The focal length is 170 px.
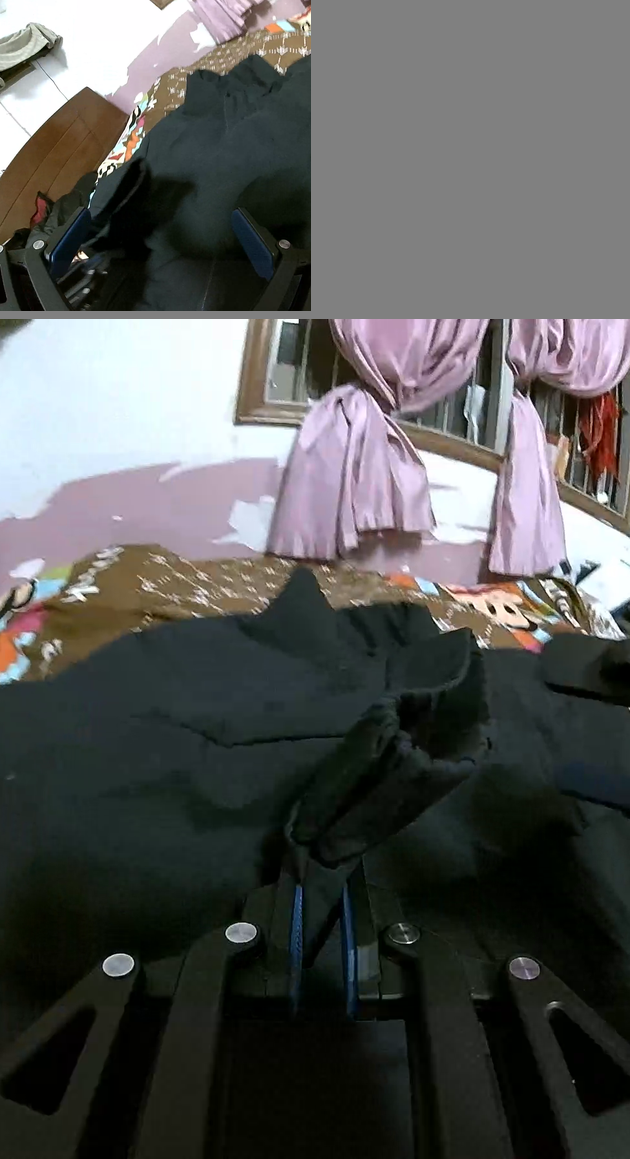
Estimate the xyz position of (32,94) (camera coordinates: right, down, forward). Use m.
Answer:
(-0.938, -0.472, 0.952)

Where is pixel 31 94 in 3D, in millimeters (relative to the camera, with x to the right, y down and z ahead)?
(-945, -471, 946)

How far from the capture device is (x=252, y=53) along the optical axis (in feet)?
1.242

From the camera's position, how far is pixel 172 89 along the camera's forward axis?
758 millimetres

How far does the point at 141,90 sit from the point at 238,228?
52.47 inches

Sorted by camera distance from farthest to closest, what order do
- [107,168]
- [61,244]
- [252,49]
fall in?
[107,168]
[252,49]
[61,244]

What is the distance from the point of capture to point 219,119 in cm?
29.8

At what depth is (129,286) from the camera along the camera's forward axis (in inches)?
6.63

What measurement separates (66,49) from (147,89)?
0.840m

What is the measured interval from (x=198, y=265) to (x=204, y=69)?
40.5cm

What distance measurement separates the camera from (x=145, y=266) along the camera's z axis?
187 mm

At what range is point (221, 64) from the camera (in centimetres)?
65.1

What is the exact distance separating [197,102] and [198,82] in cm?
4.8

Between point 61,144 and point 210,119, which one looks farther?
point 61,144

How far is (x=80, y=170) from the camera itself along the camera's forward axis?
0.962 m

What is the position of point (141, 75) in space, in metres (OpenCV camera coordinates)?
(-0.113, -0.614, 1.183)

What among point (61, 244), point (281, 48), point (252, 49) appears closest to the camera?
point (61, 244)

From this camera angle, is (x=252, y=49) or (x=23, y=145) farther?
(x=23, y=145)

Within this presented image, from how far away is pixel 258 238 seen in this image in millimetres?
66

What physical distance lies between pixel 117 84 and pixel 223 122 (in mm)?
1216

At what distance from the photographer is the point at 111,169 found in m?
0.728

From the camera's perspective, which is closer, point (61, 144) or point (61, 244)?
point (61, 244)

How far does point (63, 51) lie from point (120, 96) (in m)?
0.717
